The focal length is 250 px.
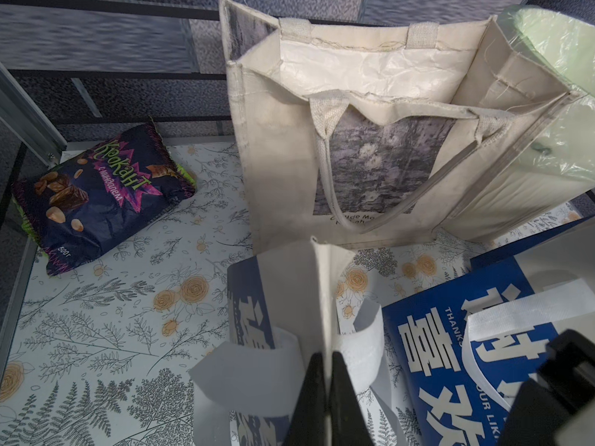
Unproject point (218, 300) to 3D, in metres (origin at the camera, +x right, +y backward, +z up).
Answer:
(-0.116, -0.393, -0.109)

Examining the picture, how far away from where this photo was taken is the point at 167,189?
413 millimetres

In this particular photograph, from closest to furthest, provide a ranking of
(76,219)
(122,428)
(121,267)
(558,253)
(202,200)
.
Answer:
(558,253) < (122,428) < (76,219) < (121,267) < (202,200)

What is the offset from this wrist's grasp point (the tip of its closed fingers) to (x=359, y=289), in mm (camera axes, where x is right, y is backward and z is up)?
(97, -326, -56)

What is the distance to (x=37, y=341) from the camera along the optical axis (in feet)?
1.157

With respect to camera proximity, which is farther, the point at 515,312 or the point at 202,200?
the point at 202,200

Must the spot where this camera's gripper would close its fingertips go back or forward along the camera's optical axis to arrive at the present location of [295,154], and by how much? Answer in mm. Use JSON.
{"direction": "forward", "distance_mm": 196}

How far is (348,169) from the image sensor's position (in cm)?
32.1

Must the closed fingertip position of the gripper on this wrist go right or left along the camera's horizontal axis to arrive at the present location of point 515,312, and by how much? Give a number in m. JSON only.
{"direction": "right", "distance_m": 0.210}

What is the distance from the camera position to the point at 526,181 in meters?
0.329

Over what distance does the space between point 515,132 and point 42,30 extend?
0.632 metres

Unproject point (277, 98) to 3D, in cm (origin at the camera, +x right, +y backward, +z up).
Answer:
(-1.7, -23.6, 10.9)

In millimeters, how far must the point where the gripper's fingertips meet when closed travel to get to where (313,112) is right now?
188

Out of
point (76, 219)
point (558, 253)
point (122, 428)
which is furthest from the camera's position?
point (76, 219)

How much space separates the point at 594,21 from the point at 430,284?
2.353ft

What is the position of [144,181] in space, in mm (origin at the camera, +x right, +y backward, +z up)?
(-227, -404, 59)

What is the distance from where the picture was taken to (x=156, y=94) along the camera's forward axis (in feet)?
1.582

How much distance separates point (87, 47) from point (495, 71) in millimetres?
563

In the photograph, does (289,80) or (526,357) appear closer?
(526,357)

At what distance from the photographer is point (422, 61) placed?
330 mm

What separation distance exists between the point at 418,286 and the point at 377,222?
156 mm

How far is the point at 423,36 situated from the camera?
0.317 metres

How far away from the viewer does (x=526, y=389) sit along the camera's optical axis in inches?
4.25

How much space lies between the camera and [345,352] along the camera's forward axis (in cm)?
10.7

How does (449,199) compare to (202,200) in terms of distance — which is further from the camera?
(202,200)

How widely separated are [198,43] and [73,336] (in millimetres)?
437

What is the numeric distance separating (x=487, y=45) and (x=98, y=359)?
0.618 meters
